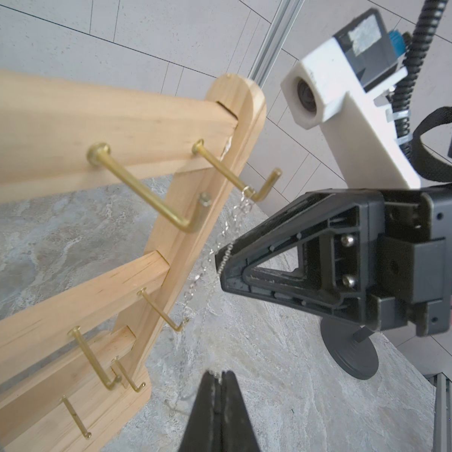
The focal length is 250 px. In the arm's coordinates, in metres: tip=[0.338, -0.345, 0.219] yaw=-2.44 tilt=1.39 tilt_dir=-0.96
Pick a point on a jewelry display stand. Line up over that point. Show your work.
Jewelry display stand: at (27, 117)
Going straight down, the gripper lands: below the image
Gap right in the image ≈ -0.072 m
Gap up in the image ≈ 0.015 m
Image right, in the arm's axes = (cos(yaw), sin(yaw)) = (cos(-2.44), sin(-2.44)) = (-0.764, -0.645)
Image up, in the arm's axes = (-sin(yaw), cos(yaw)) = (0.645, -0.764)
Move = gap right × image right + gap up × image up = -0.072 × (-0.764, -0.645) + 0.015 × (0.645, -0.764) = (0.065, 0.035) m
Target = tip + move = (0.338, -0.345) + (0.065, 0.035) = (0.403, -0.310) m
Length of the move = √(0.065² + 0.035²) = 0.074 m
Lined up already (within 0.02 m)? 0.074 ≥ 0.02, so no
